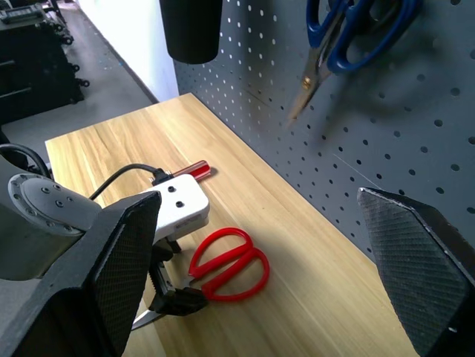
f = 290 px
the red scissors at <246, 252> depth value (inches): 13
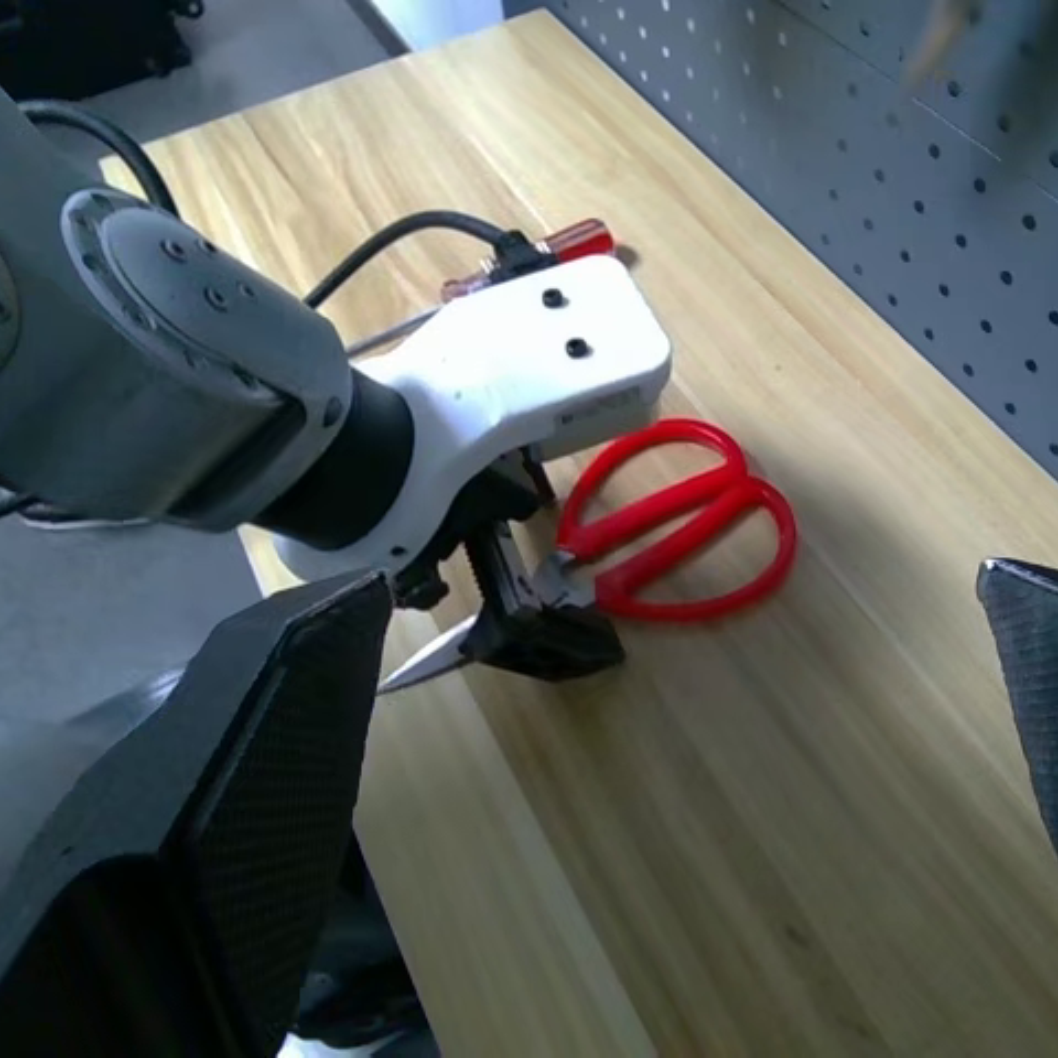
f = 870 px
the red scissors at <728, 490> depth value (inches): 13
